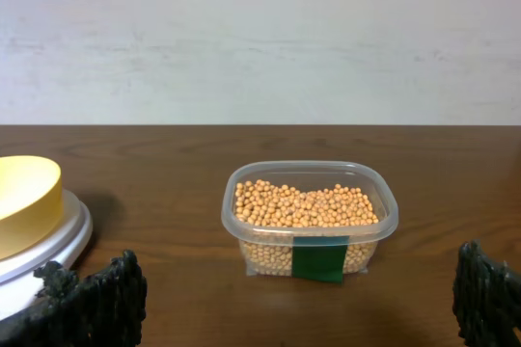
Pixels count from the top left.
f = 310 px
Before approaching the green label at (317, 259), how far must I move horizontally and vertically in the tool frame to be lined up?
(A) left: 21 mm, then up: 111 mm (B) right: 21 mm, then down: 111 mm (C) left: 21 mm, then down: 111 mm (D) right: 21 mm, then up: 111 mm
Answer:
B
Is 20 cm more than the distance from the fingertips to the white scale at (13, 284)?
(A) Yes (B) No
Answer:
B
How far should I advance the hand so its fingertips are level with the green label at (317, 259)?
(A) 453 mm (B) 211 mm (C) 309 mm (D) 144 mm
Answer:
D
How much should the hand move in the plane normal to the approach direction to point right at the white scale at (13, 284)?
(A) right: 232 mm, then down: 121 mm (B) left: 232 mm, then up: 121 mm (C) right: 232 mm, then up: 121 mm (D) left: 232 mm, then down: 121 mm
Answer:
D
